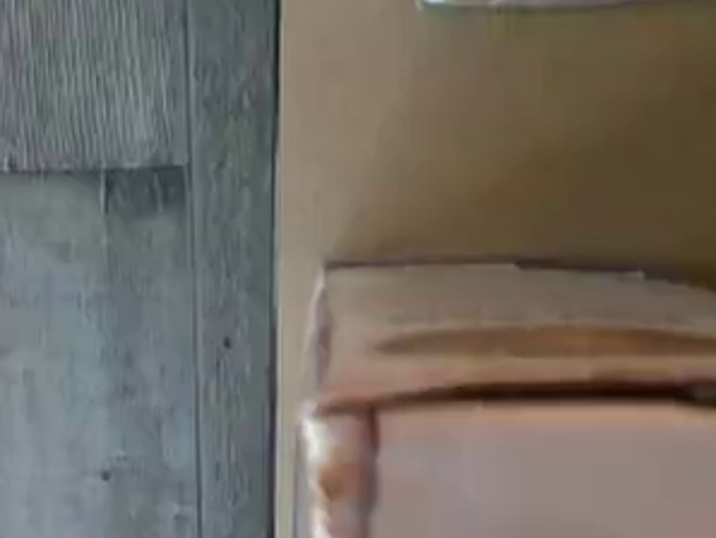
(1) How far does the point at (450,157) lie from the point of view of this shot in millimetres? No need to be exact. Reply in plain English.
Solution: That's 300 mm.
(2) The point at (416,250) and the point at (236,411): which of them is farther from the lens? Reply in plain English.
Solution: The point at (236,411) is deeper.
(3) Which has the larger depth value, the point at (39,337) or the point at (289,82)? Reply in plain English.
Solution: The point at (39,337) is further away.
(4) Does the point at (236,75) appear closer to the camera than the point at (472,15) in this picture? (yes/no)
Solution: no
